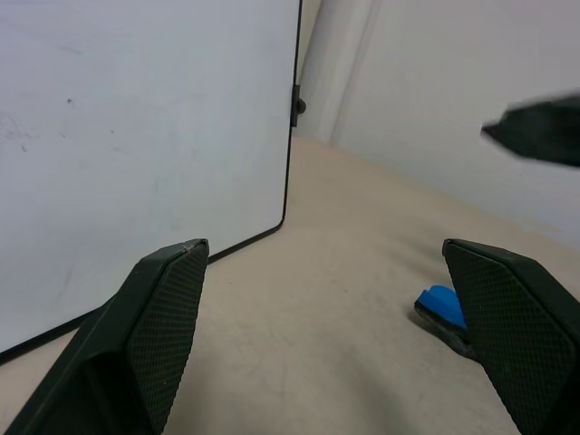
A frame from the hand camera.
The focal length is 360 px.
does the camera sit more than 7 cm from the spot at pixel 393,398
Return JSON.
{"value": true}

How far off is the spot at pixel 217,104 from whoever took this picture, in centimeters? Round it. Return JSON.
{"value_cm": 19}

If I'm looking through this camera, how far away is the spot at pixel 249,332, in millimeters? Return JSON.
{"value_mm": 175}

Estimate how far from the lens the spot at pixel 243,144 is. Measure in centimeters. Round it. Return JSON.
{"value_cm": 21}

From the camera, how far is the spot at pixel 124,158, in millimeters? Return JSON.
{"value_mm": 148}

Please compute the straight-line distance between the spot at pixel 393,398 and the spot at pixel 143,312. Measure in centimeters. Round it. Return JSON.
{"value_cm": 14}

